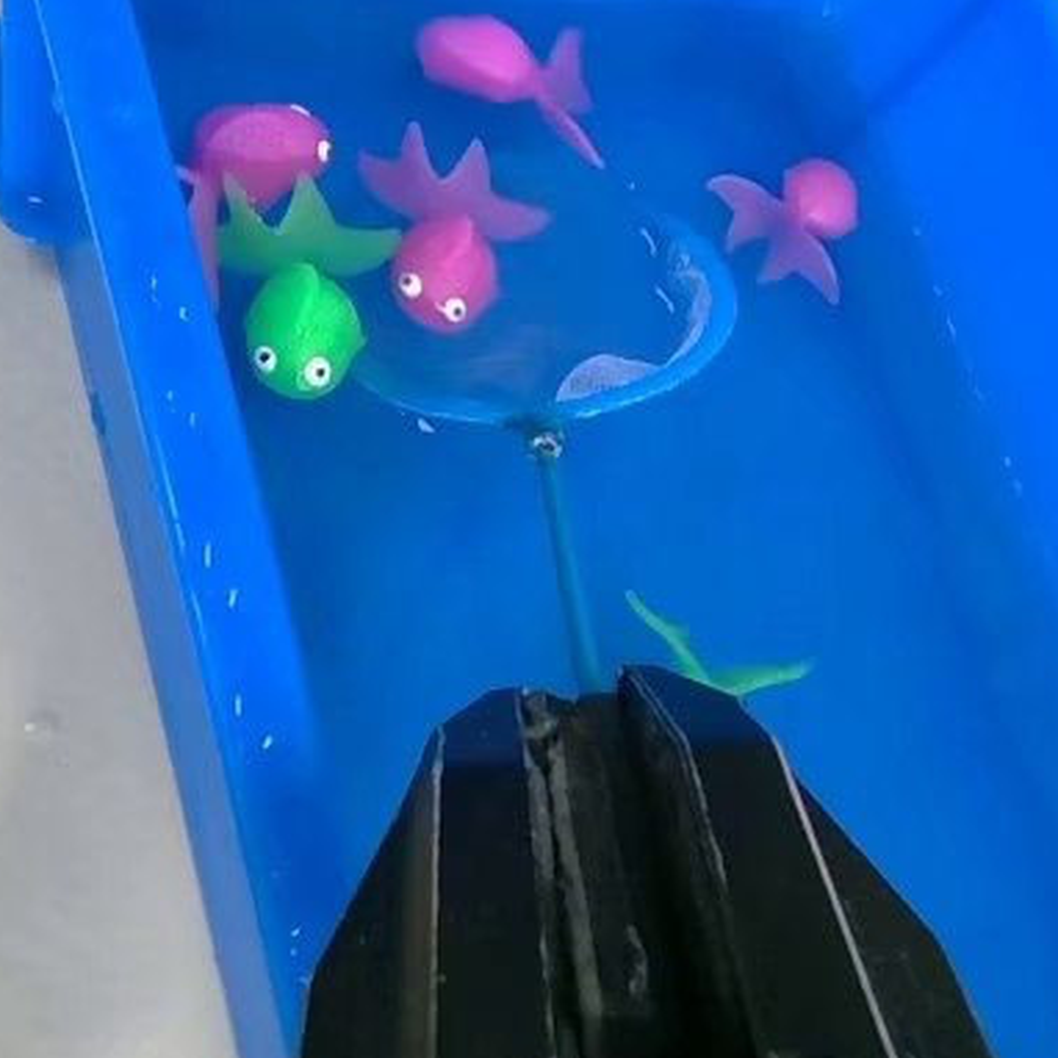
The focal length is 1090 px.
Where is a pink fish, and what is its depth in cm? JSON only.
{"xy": [438, 267], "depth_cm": 18.9}
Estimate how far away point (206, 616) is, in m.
0.110
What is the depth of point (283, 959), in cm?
9.5
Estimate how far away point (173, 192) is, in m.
0.126
